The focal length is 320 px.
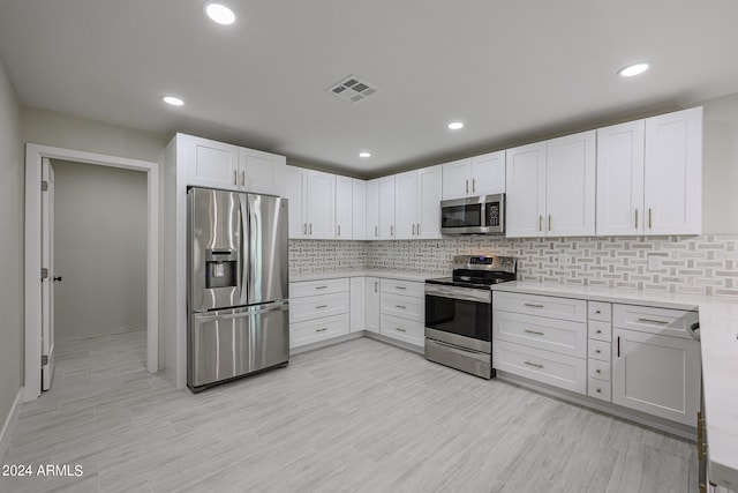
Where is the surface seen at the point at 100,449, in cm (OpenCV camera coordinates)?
(-171, 129, 206)

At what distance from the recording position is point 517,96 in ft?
8.16

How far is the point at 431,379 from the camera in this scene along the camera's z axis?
10.4 ft

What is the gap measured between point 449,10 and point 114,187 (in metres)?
5.05

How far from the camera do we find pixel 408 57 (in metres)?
1.98

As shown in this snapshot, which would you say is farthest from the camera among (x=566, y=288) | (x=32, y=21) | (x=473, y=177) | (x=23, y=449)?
(x=473, y=177)

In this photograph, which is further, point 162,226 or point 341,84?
point 162,226

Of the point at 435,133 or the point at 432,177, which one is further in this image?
the point at 432,177

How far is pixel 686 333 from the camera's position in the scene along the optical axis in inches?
84.4

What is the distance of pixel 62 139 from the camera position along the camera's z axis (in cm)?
280

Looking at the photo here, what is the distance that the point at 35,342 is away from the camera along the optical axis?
272 centimetres

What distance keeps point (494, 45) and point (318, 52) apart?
1.02 m

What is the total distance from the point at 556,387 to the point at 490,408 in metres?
0.65

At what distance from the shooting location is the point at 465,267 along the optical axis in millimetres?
3945

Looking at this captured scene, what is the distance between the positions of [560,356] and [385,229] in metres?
2.64

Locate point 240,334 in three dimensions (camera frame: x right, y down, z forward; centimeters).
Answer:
(-123, 84, 310)

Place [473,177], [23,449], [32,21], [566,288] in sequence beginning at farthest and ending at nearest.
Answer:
[473,177]
[566,288]
[23,449]
[32,21]

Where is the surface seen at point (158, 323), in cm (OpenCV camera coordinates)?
(-217, 80, 334)

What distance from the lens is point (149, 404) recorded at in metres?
2.65

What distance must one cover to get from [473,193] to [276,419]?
9.64 ft

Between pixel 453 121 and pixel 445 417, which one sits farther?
pixel 453 121

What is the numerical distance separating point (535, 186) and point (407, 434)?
2.52m

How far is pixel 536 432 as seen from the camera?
7.43 ft
